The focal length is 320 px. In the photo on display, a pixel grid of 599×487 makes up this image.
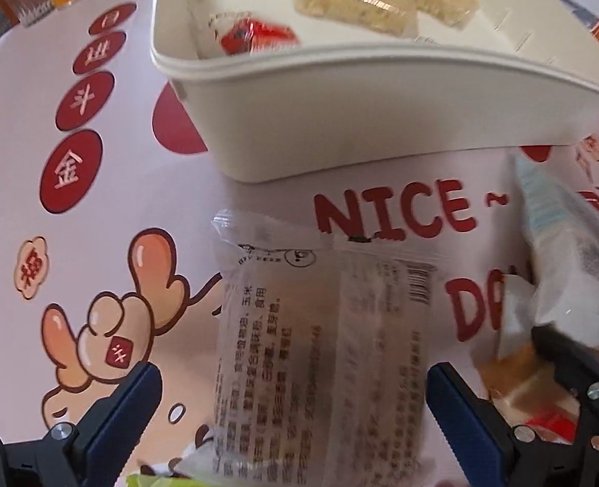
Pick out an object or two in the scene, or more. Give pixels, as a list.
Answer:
- clear cracker pack (318,379)

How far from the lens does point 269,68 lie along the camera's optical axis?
79mm

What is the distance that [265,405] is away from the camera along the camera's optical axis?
8.7 centimetres

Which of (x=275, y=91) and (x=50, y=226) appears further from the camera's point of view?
(x=50, y=226)

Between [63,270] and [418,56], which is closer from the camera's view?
[418,56]

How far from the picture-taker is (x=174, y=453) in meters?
0.116

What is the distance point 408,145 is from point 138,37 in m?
0.236

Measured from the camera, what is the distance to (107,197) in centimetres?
15.4

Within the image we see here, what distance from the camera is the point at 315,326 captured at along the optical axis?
0.318ft

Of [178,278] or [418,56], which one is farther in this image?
[178,278]

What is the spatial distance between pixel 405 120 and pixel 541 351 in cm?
12.2

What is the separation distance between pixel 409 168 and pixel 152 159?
0.144 m

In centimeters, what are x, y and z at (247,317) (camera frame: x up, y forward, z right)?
(-2.4, 9.8, -1.7)

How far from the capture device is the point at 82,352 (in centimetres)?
12.8

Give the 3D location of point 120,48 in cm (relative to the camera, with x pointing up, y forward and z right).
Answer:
(17.0, 19.8, -14.7)

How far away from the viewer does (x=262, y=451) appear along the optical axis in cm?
8.2

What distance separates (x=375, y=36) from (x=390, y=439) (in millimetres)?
254

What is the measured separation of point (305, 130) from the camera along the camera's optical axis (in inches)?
4.67
